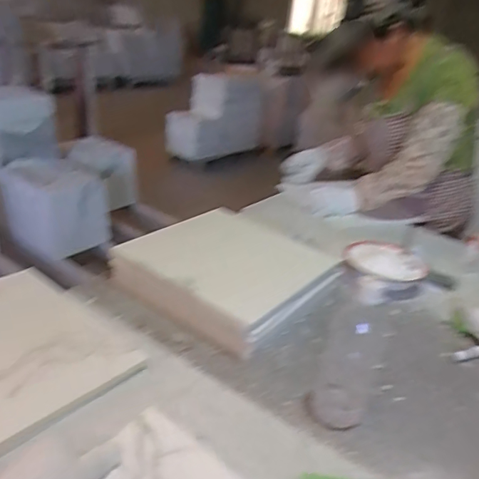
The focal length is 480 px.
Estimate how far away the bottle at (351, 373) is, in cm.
72.6
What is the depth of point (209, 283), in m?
0.841
